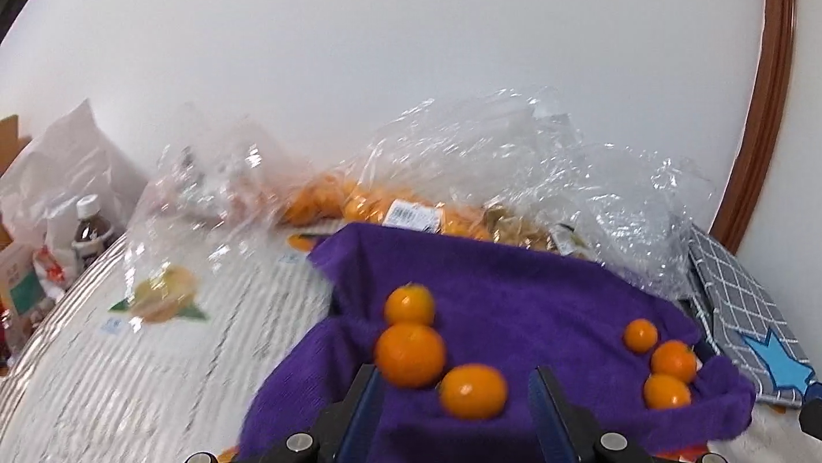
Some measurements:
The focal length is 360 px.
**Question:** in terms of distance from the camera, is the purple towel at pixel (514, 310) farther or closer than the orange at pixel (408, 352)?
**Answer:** Farther

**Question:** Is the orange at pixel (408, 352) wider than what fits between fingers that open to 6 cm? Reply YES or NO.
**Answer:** NO

